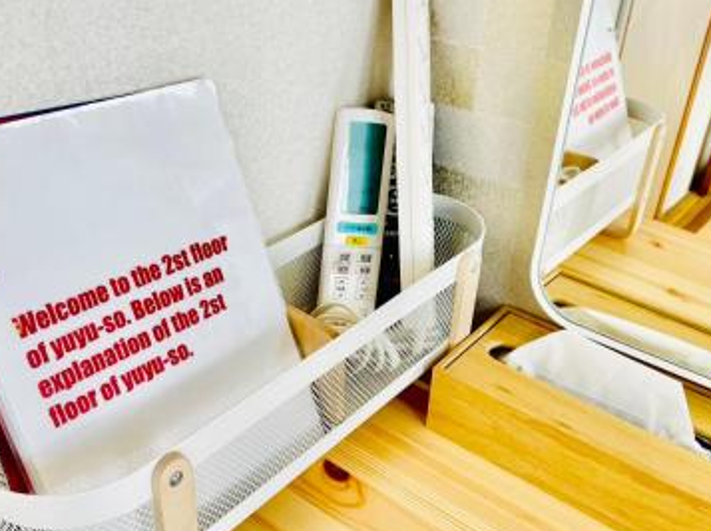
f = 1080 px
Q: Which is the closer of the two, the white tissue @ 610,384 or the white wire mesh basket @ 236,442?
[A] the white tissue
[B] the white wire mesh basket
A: B
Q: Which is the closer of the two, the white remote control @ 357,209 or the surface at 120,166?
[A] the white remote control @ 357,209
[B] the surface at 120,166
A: B
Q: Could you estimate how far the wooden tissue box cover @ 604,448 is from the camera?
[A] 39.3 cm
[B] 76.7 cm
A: B
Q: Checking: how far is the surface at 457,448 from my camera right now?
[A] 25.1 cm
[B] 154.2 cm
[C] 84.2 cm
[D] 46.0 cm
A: C
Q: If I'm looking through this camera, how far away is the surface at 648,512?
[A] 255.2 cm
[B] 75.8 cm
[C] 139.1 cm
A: B
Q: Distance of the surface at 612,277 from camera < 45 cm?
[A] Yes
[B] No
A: B
